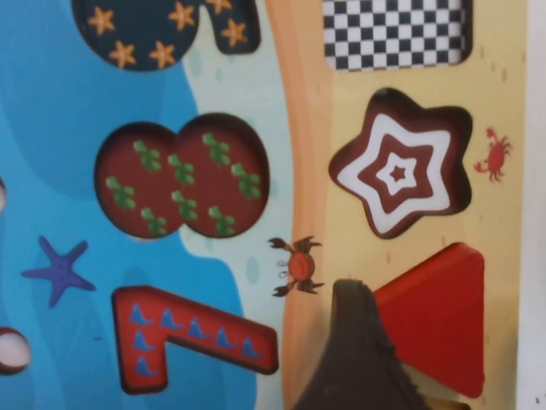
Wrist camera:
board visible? Yes
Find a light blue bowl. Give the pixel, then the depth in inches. Light blue bowl not found
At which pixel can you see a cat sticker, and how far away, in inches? Not found
